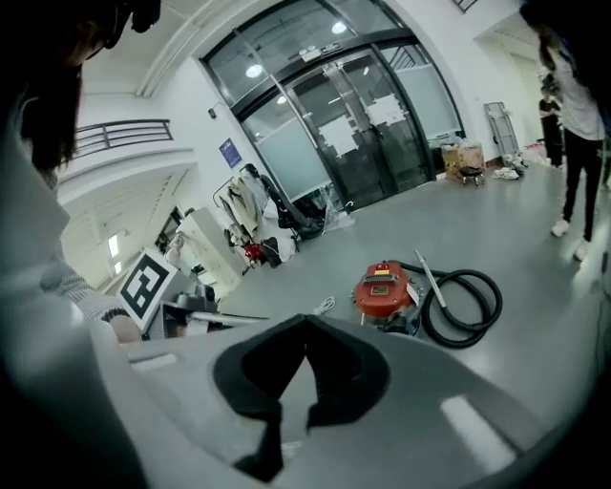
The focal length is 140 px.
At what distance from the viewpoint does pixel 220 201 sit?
229.5cm

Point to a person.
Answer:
(577, 125)

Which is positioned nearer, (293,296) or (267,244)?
(293,296)

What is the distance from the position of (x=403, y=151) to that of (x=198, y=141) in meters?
3.590

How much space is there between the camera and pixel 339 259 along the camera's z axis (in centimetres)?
156.3

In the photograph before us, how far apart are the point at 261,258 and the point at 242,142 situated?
200.4 cm

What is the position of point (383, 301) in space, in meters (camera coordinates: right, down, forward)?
(0.272, 0.202, 0.455)

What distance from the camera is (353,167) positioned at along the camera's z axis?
2139 millimetres

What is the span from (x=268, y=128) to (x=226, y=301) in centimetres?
298.2

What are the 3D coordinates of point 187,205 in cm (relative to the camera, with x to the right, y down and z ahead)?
(-274.5, -89.2, 272.2)

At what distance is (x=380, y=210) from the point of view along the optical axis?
2009 millimetres

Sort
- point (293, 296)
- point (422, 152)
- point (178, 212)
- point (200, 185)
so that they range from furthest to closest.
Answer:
point (178, 212) > point (200, 185) > point (422, 152) > point (293, 296)

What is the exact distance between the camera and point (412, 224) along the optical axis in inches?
53.07

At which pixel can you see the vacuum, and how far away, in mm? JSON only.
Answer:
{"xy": [384, 287], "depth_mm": 503}

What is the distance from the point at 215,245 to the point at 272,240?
1.370 metres

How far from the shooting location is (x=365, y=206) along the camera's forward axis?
2.429 meters

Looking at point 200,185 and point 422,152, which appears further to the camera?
point 200,185

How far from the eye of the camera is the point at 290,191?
256.7 cm

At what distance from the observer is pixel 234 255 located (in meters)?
2.921
